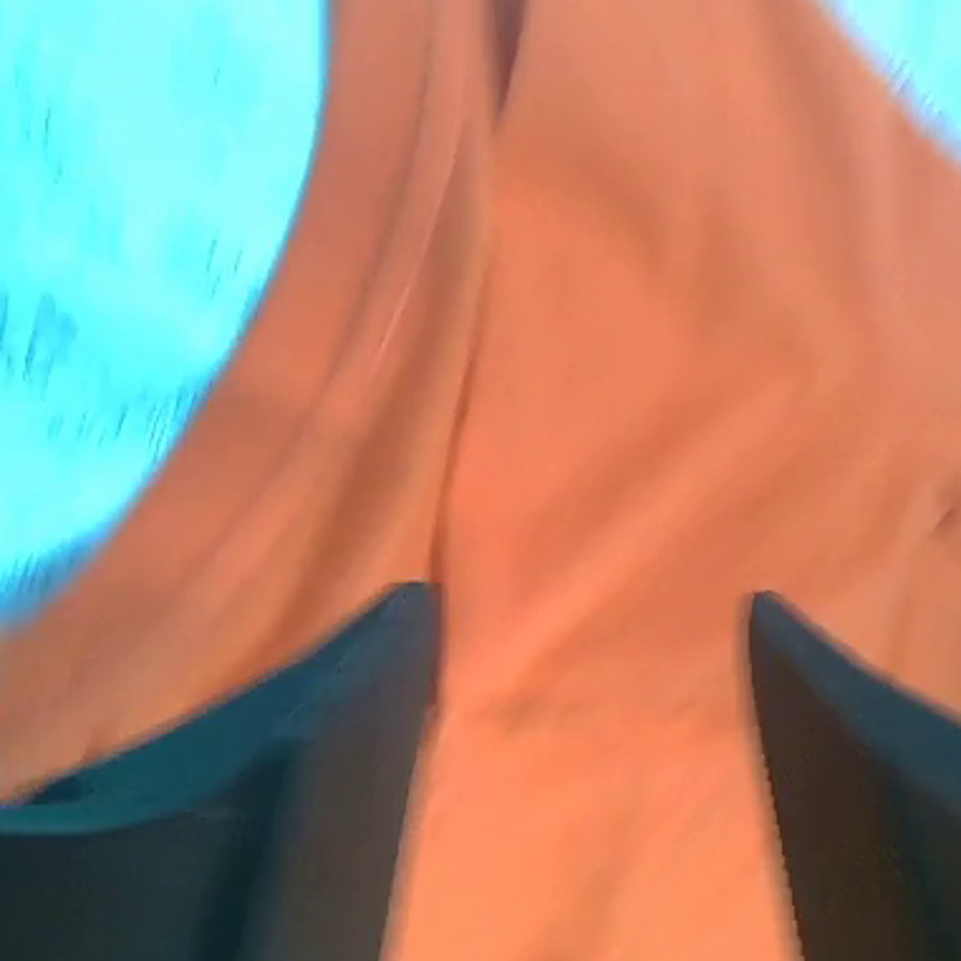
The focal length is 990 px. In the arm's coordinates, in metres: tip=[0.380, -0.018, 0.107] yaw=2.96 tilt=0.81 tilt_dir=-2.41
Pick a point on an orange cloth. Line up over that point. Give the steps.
Orange cloth: at (641, 329)
Spot straight below the gripper: (379, 487)
Gap right in the picture ≈ 0.072 m
Gap up in the picture ≈ 0.030 m
Picture right, in the arm's axes = (cos(yaw), sin(yaw)) = (cos(2.96), sin(2.96)) = (-0.984, 0.181)
Picture up, in the arm's axes = (-sin(yaw), cos(yaw)) = (-0.181, -0.984)
Move = gap right · picture right + gap up · picture up = 0.072 · (-0.984, 0.181) + 0.030 · (-0.181, -0.984) = (-0.076, -0.016) m
New position = tip + move = (0.380, -0.018) + (-0.076, -0.016) = (0.304, -0.034) m
Length of the move = √((-0.076)² + (-0.016)²) = 0.078 m
Lined up to begin with (within 0.02 m)? 0.078 ≥ 0.02, so no
